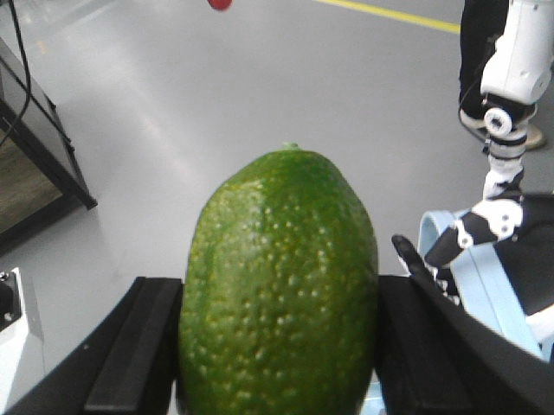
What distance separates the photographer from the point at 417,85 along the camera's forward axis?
1868mm

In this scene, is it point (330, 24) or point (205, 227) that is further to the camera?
point (330, 24)

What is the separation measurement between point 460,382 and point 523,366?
0.036 feet

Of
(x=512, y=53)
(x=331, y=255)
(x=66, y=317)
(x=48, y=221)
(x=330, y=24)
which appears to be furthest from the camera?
(x=330, y=24)

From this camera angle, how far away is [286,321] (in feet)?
0.302

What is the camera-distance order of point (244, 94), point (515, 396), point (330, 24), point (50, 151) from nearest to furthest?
point (515, 396) < point (50, 151) < point (244, 94) < point (330, 24)

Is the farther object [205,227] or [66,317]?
[66,317]

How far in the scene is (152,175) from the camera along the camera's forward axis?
2020 mm

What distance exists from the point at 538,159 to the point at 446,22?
1085 mm

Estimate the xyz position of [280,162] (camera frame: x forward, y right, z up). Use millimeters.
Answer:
(116, 2, 8)

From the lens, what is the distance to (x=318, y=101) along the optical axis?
2029 millimetres

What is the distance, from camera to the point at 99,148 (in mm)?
2373

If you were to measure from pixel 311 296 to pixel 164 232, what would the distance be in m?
1.680

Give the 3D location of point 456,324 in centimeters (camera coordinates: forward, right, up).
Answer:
(8.9, 3.7, -2.7)

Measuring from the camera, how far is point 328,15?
8.861 ft

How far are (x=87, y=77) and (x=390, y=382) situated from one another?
3.503 meters

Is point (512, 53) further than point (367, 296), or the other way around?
point (512, 53)

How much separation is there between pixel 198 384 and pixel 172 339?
0.046ft

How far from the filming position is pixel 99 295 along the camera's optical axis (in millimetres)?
1583

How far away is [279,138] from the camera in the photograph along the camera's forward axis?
6.290 feet

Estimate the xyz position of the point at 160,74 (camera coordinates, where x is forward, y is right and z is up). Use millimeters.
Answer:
(2827, -749, 782)

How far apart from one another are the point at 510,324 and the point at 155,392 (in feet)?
1.433

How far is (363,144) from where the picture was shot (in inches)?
66.86
